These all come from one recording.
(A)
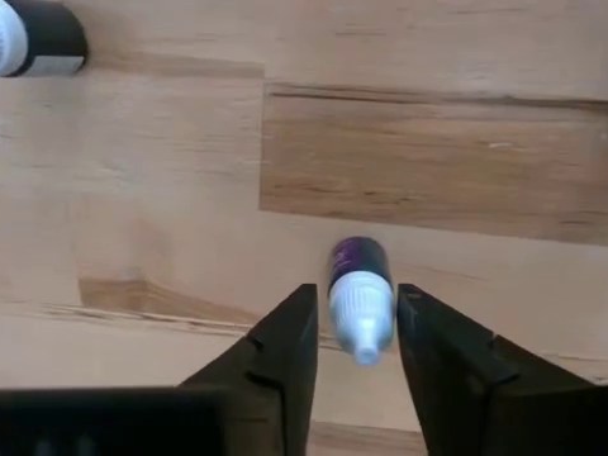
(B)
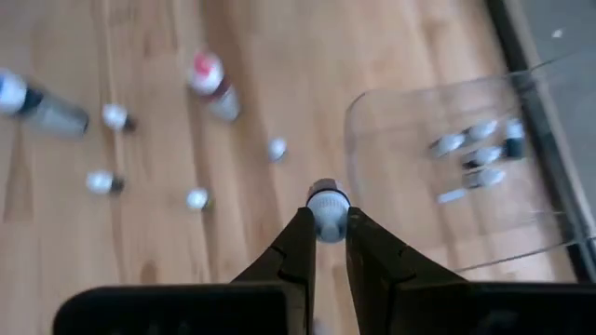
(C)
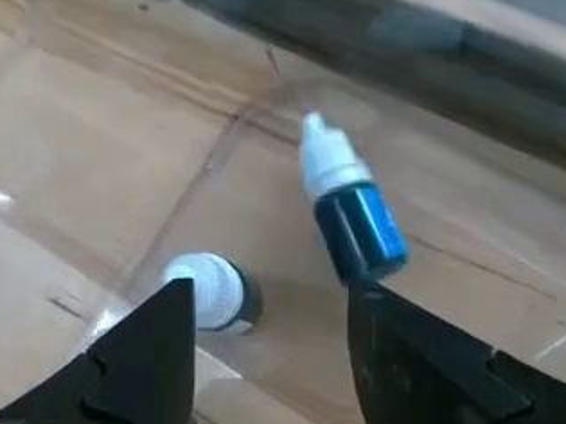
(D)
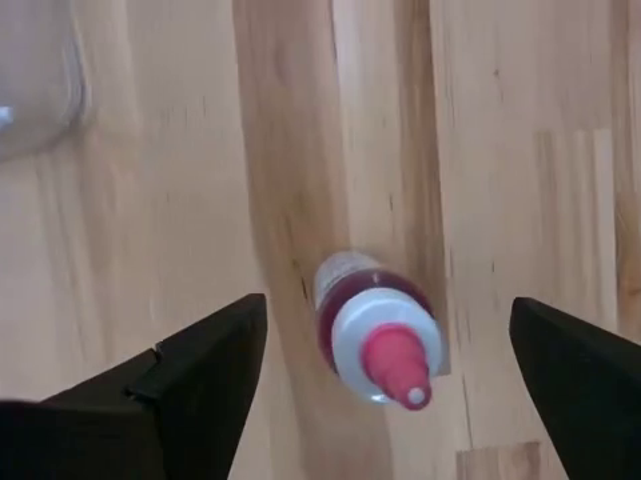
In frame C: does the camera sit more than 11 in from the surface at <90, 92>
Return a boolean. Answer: False
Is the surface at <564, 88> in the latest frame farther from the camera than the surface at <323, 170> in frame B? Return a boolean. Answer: False
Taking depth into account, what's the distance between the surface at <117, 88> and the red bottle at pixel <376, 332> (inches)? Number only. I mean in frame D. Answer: 6.5
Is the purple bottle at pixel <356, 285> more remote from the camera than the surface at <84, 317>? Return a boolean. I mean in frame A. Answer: False
